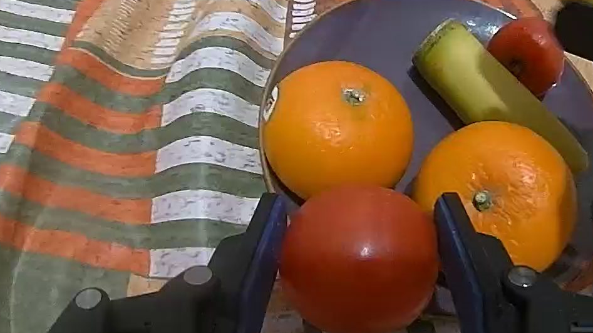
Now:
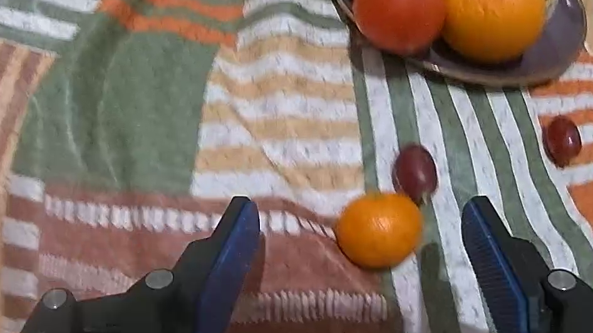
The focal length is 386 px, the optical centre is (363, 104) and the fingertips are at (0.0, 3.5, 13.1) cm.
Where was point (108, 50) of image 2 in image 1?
[2, 283]
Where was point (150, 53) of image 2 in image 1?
[46, 296]
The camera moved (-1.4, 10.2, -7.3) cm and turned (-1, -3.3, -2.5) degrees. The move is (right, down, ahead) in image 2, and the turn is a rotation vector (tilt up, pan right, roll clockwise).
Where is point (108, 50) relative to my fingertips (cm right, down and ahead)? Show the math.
Same point in image 1: (2, 283)
Lens distortion: too large to triangulate
Depth ≈ 18.0 cm
Right of the camera ≈ -14.3 cm
Down from the camera ≈ -3.0 cm
From the fingertips = (right, down, depth) - fingertips = (-14.3, -3.0, 18.0) - (0.0, 3.5, 13.1) = (-14.3, -6.5, 4.9) cm
Between the fingers? no
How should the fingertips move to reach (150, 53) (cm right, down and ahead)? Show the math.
Same point in image 1: (46, 296)
Lens distortion: too large to triangulate
Depth ≈ 19.0 cm
Right of the camera ≈ -11.8 cm
Down from the camera ≈ -2.8 cm
From the fingertips = (right, down, depth) - fingertips = (-11.8, -2.8, 19.0) - (0.0, 3.5, 13.1) = (-11.8, -6.3, 5.9) cm
Between the fingers? no
